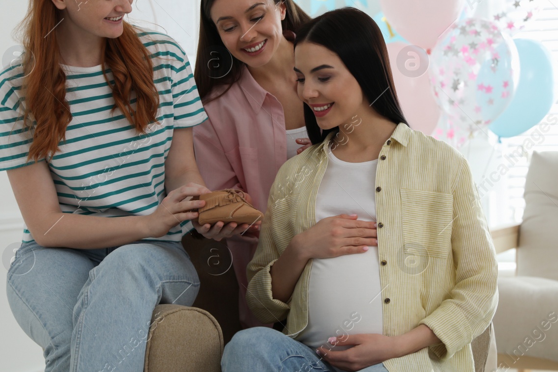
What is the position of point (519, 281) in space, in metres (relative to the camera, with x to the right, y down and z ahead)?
(0.95, 0.37, 2.48)

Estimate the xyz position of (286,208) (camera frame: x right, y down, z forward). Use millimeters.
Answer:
(18, 49, 1433)

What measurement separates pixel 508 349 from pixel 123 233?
1.65 meters

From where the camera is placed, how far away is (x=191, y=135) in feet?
5.17

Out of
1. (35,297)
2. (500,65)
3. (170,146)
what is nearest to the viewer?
(35,297)

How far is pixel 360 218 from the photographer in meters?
1.32

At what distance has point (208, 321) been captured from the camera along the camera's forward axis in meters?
1.26

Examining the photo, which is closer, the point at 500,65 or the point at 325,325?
the point at 325,325

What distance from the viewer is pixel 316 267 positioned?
1.31m

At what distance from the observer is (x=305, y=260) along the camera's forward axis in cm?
131

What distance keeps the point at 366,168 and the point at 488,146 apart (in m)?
2.52

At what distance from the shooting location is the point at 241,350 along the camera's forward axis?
1137mm

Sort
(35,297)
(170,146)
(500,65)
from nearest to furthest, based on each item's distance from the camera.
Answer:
(35,297) → (170,146) → (500,65)

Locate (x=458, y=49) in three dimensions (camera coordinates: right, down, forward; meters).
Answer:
(0.76, -0.58, 2.67)

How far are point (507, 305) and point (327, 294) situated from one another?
136 centimetres

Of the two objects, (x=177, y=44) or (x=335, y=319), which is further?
(x=177, y=44)

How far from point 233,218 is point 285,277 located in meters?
0.17

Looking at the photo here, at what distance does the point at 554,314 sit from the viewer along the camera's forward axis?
89.6 inches

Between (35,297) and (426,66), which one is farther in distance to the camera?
(426,66)

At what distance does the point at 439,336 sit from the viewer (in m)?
1.16

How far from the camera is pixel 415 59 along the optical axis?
3.01 metres

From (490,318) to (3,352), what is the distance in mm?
1794

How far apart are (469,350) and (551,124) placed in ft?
8.26
